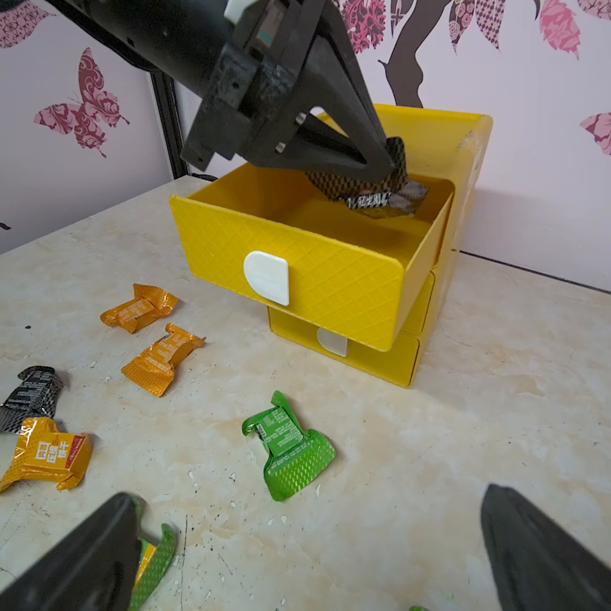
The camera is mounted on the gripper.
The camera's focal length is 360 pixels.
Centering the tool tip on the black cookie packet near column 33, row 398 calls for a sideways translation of 11.6 inches to the left.
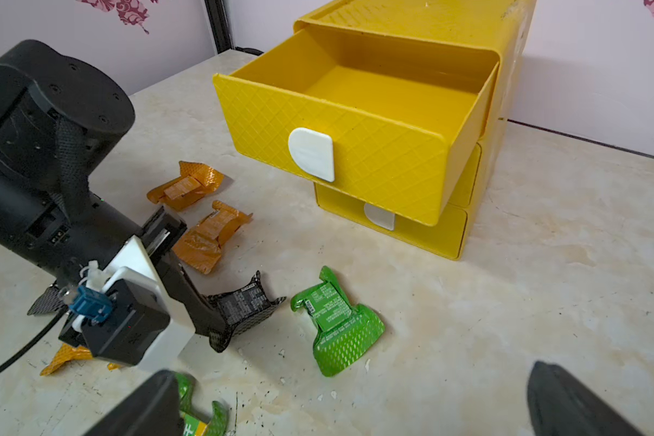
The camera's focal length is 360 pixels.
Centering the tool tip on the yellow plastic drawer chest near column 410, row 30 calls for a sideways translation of 1.7 inches to the right.
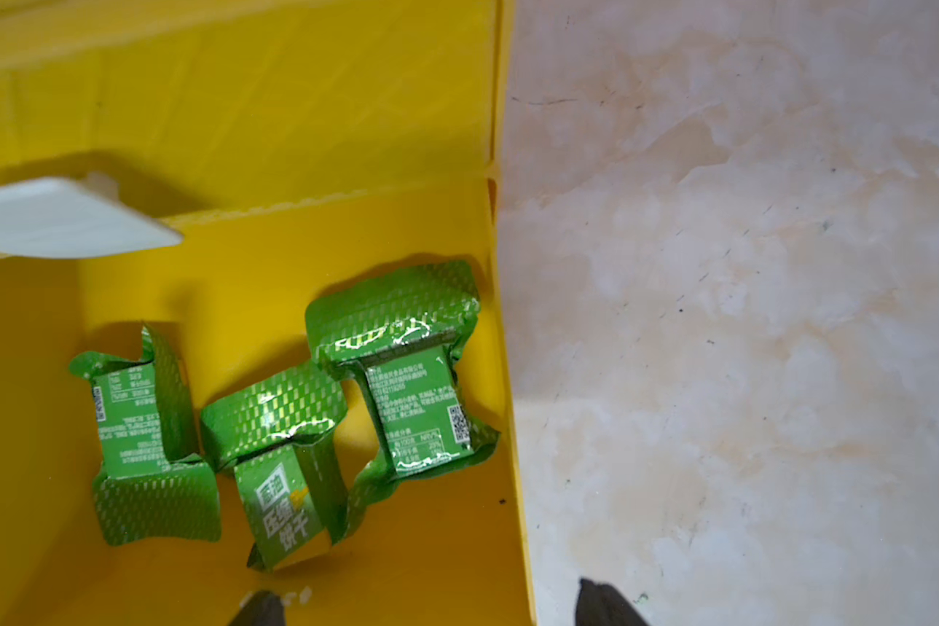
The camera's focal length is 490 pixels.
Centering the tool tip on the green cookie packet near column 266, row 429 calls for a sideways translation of 2.6 inches to the left.
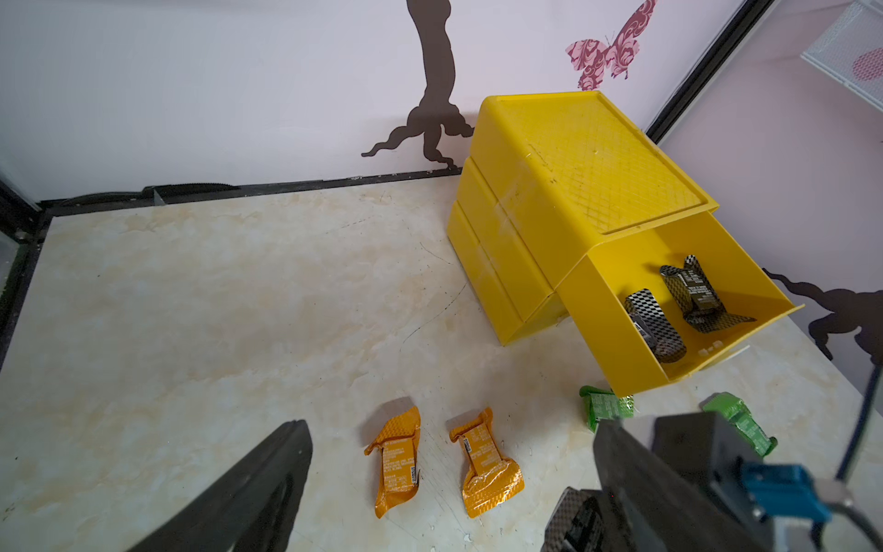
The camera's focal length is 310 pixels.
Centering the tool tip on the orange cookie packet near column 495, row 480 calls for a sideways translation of 2.2 inches to the right.
